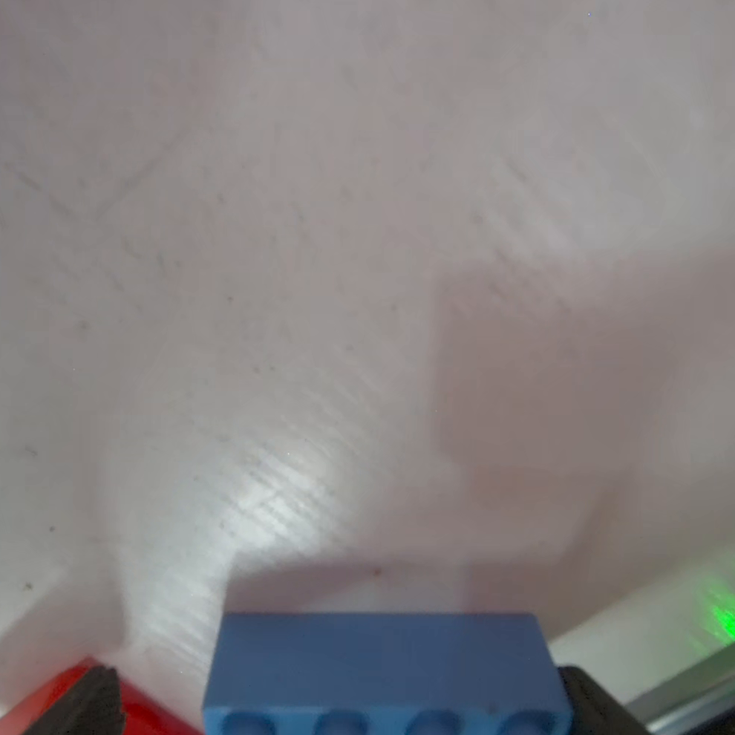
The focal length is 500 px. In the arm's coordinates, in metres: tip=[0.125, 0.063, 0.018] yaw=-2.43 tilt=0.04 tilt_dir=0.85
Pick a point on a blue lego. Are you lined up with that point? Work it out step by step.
Blue lego: at (365, 713)
Where the gripper would land: (324, 692)
Offset right in the image: about 0.007 m
Offset up in the image: about 0.007 m (measured in the arm's xy plane; from this camera angle, the point appears below the landing spot)
Image right, in the arm's axes = (cos(yaw), sin(yaw)) = (cos(-2.43), sin(-2.43)) = (-0.757, -0.653)
Image up, in the arm's axes = (-sin(yaw), cos(yaw)) = (0.653, -0.757)
Move = offset right * image right + offset up * image up = 0.007 * (-0.757, -0.653) + 0.007 * (0.653, -0.757) = (-0.001, -0.010) m
Goal = tip + move = (0.125, 0.063) + (-0.001, -0.010) = (0.124, 0.053) m
Length of the move = sqrt((-0.001)^2 + (-0.010)^2) = 0.010 m
Lined up (within 0.02 m)? 0.010 < 0.02, so yes
